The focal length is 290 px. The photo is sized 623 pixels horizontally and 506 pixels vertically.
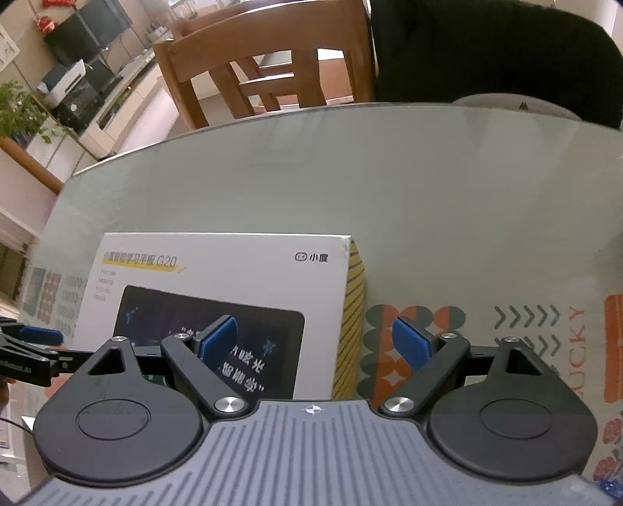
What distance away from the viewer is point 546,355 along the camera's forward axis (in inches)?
6.46

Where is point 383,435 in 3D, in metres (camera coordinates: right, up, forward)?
(0.013, -0.036, 0.047)

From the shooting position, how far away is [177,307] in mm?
180

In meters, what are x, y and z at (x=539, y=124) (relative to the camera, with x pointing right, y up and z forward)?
(0.272, 0.154, 0.249)

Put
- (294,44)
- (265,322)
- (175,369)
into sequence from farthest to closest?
(294,44), (265,322), (175,369)

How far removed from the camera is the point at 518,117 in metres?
0.259

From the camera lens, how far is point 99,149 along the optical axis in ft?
5.922

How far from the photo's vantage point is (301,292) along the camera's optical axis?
16.3 centimetres

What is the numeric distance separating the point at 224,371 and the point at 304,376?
0.163 feet

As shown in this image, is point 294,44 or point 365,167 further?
point 294,44

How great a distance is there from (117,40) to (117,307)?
3.435m

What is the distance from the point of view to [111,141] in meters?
1.869

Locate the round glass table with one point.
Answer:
(428, 187)

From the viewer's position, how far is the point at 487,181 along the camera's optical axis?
238mm

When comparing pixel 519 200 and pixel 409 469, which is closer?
pixel 409 469

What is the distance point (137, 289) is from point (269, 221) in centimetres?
14.0

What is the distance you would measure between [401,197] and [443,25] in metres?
0.264

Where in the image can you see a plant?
(20, 113)

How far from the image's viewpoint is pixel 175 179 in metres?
0.350
